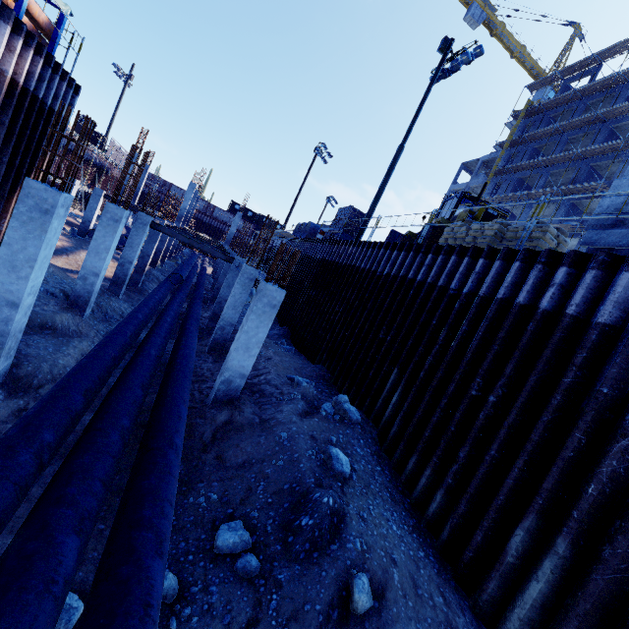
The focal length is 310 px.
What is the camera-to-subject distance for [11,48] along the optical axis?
761cm

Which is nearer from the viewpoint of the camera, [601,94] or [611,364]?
[611,364]

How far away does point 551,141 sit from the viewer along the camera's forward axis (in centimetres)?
3662

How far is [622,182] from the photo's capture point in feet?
20.9

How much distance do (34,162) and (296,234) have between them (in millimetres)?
19849

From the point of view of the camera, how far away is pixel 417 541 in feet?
20.0

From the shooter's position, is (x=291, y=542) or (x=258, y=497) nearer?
(x=291, y=542)

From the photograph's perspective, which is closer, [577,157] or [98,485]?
[98,485]

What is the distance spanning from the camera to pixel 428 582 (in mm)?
5332

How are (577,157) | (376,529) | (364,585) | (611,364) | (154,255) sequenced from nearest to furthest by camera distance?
(364,585)
(611,364)
(376,529)
(154,255)
(577,157)

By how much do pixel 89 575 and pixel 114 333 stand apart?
5.28 metres

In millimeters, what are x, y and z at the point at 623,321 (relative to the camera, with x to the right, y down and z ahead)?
(4964, 118, 5051)

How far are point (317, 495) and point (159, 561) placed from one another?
2.93 meters

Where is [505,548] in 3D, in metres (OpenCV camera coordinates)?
(3.15, 3.86, 5.18)

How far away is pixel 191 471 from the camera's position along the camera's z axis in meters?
6.51

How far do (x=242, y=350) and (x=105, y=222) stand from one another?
7169 millimetres

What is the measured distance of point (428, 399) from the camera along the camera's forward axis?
774 cm

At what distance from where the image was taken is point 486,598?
5.16 meters

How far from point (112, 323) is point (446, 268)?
43.7 ft

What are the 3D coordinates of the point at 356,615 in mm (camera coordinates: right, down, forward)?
(595, 4288, 4477)

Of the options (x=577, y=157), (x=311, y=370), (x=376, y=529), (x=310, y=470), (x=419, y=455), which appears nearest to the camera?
(x=376, y=529)

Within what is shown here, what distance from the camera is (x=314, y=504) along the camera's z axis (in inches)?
217

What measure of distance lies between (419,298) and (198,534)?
7792 mm
